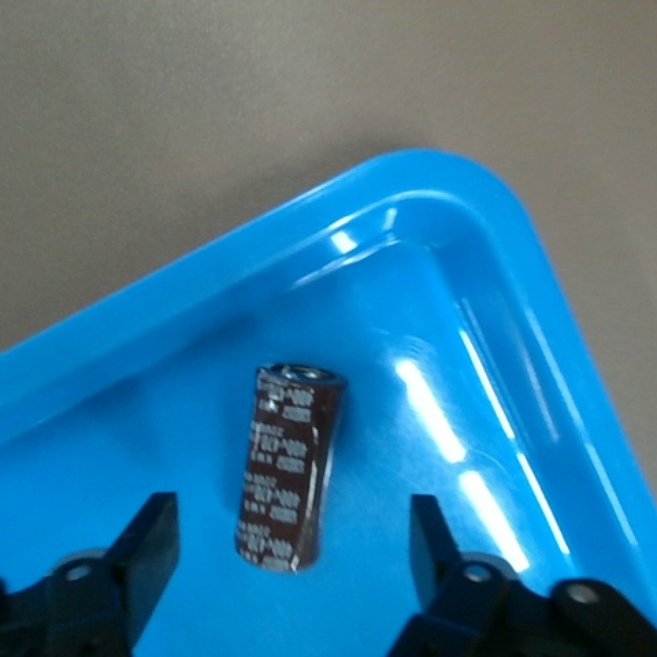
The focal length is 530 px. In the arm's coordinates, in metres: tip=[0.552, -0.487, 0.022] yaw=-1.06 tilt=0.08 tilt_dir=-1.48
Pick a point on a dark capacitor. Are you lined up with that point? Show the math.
Dark capacitor: pixel (290, 467)
Spot straight below the gripper: (292, 534)
Gap right in the image ~ 0.000 m
Gap up in the image ~ 0.023 m
Image right, in the arm's axes = (cos(yaw), sin(yaw)) = (cos(-1.06), sin(-1.06)) = (0.489, -0.872)
Image up, in the arm's axes = (-sin(yaw), cos(yaw)) = (0.872, 0.489)
Move = gap right * image right + gap up * image up = 0.000 * (0.489, -0.872) + 0.023 * (0.872, 0.489) = (0.020, 0.011) m
New position = tip + move = (0.552, -0.487) + (0.020, 0.011) = (0.572, -0.476) m
Length of the move = sqrt(0.020**2 + 0.011**2) = 0.023 m
Lined up (within 0.02 m)? 0.023 >= 0.02, so no
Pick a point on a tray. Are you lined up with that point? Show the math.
Tray: pixel (159, 293)
Spot straight below the gripper: (292, 534)
Gap right in the image ~ -0.034 m
Gap up in the image ~ 0.075 m
Image right, in the arm's axes = (cos(yaw), sin(yaw)) = (cos(-1.06), sin(-1.06)) = (0.489, -0.872)
Image up, in the arm's axes = (-sin(yaw), cos(yaw)) = (0.872, 0.489)
Move = gap right * image right + gap up * image up = -0.034 * (0.489, -0.872) + 0.075 * (0.872, 0.489) = (0.049, 0.066) m
New position = tip + move = (0.552, -0.487) + (0.049, 0.066) = (0.601, -0.421) m
Length of the move = sqrt(0.049**2 + 0.066**2) = 0.082 m
Lined up (within 0.02 m)? 0.082 >= 0.02, so no
